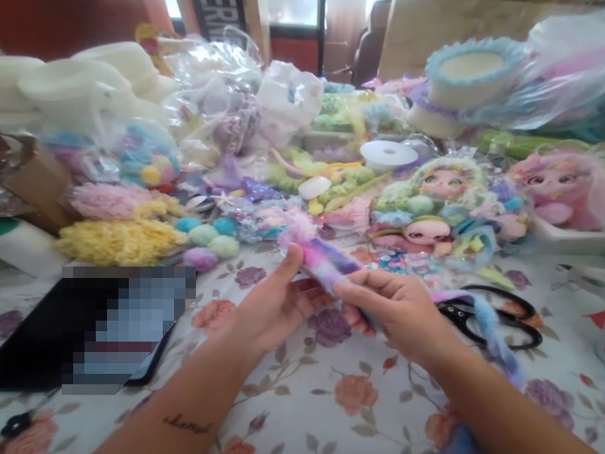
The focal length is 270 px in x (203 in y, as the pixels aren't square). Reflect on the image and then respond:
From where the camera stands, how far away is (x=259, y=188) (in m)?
0.439

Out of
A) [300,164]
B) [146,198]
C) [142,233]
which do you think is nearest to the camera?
[142,233]

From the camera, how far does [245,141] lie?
531 mm

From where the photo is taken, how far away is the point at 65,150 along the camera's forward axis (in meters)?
0.387

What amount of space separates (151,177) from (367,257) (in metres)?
0.319

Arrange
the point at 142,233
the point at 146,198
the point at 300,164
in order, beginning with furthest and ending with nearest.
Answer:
the point at 300,164 → the point at 146,198 → the point at 142,233

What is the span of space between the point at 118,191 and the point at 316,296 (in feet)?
0.922

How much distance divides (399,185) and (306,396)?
351mm

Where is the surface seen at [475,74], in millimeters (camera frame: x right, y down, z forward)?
(263, -303, 430)

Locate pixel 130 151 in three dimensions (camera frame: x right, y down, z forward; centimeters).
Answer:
(-21.6, -12.4, 38.8)

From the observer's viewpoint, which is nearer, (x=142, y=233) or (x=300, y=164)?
(x=142, y=233)

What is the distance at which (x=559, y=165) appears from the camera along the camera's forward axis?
331mm

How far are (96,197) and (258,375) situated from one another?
0.996 feet

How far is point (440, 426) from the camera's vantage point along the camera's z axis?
199 mm

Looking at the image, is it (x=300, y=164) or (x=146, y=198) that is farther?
(x=300, y=164)

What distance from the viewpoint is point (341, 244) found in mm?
385

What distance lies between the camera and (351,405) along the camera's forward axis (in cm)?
21.6

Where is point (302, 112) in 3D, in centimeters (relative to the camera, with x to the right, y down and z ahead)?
(0.4, -24.9, 49.1)

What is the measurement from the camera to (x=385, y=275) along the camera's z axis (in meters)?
0.231

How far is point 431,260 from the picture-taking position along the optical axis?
0.342 metres

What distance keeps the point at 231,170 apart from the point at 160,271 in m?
0.228

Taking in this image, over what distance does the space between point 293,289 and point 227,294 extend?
3.33 inches
